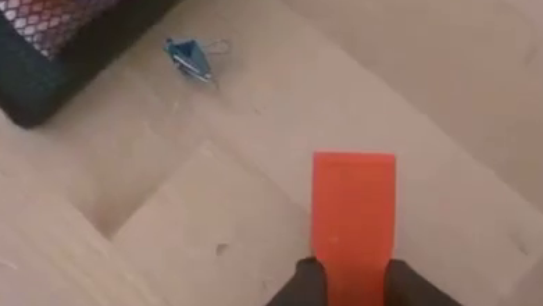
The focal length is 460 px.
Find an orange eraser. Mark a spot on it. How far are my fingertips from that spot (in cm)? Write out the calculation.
Where the fingertips would meet: at (358, 287), depth: about 10.9 cm
Orange eraser: at (354, 175), depth: about 10.5 cm
Forward = object depth - fingertip depth = 10.5 - 10.9 = -0.4 cm
Right of the fingertips: about -0.1 cm
Down from the fingertips: about -2.6 cm
Straight-line distance = sqrt(forward^2 + right^2 + down^2) = sqrt((-0.4)^2 + (-0.1)^2 + (-2.6)^2) = 2.6 cm
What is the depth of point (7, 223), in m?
0.151
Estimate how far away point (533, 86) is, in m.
0.140
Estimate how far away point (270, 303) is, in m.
0.078
